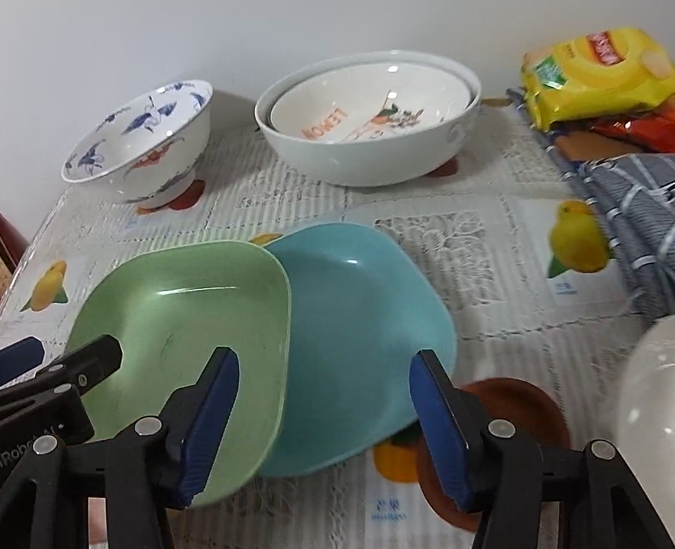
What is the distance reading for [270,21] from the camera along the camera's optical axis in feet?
1.057

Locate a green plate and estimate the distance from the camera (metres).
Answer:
(191, 328), 0.191 metres

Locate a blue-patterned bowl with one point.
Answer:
(144,149)

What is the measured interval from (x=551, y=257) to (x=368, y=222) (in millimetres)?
136

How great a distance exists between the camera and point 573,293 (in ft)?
0.672

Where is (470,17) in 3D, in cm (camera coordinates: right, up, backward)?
(14.9, 27.8, -31.0)

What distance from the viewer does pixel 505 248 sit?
0.773ft

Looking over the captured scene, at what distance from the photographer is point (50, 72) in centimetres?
32.5

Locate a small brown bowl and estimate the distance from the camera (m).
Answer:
(512, 411), 0.149 m

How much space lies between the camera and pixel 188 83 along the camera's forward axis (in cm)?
34.8

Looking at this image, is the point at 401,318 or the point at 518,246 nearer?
the point at 401,318

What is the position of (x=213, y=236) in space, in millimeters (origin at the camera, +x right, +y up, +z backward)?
(-104, 31, -296)

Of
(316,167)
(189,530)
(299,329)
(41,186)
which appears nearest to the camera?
(189,530)

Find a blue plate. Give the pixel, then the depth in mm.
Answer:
(358, 334), 213 mm

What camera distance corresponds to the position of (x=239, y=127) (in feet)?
1.360

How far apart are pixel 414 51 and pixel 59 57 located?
1.488ft

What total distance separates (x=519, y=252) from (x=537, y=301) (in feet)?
0.133

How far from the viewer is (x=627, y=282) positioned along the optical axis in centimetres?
19.6

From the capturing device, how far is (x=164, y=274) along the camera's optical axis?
203 millimetres

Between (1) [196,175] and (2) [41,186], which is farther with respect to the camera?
(2) [41,186]
